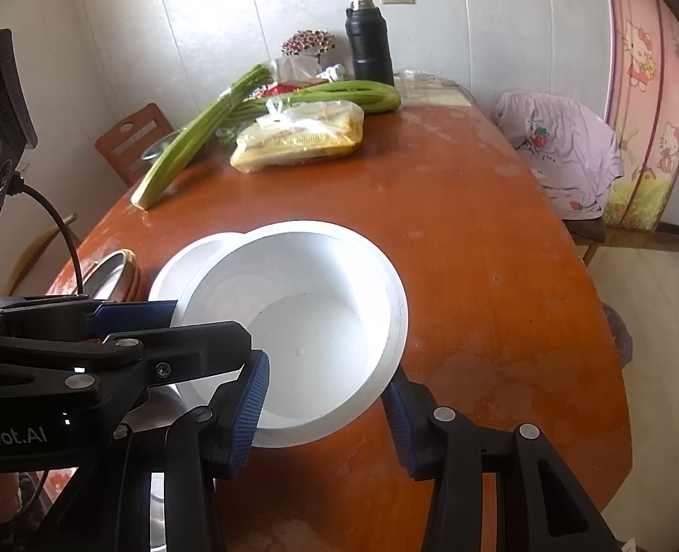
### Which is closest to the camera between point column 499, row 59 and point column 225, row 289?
point column 225, row 289

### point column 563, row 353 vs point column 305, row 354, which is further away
point column 563, row 353

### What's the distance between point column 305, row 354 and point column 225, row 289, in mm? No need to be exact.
54 millimeters

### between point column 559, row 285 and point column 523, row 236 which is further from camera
point column 523, row 236

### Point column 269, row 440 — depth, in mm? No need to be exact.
89 millimeters

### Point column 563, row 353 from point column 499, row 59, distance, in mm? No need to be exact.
1175 millimeters

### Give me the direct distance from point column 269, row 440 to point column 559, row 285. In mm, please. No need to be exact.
274 millimeters

